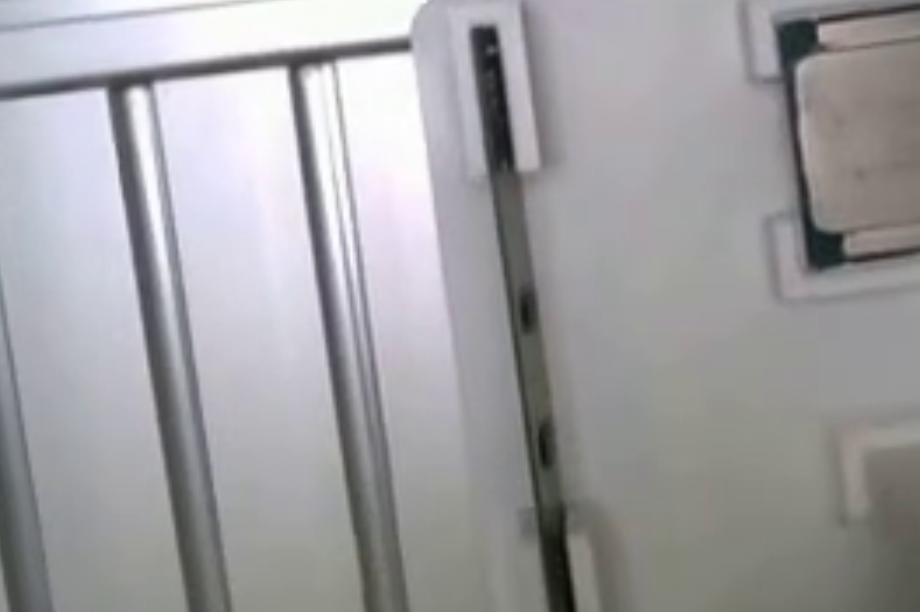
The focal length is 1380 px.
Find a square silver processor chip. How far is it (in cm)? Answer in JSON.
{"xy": [893, 92], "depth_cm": 28.5}
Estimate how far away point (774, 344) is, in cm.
30.1
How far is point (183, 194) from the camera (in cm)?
30.2
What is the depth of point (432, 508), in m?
0.31
